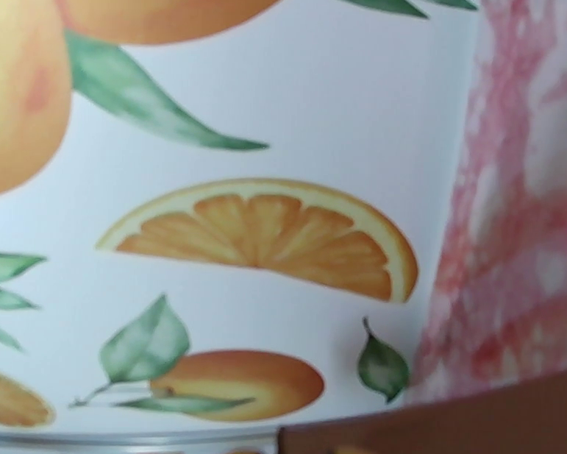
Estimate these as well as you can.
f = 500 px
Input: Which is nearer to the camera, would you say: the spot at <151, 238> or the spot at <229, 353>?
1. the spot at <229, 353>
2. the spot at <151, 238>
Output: 2. the spot at <151, 238>
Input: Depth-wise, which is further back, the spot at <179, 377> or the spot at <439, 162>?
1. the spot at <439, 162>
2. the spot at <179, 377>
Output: 2. the spot at <179, 377>
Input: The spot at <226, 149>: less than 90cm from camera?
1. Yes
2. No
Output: 1. Yes
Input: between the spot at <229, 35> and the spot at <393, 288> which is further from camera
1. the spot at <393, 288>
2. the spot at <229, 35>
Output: 1. the spot at <393, 288>
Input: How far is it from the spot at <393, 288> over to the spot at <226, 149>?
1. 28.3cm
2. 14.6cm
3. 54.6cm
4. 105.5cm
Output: 1. 28.3cm
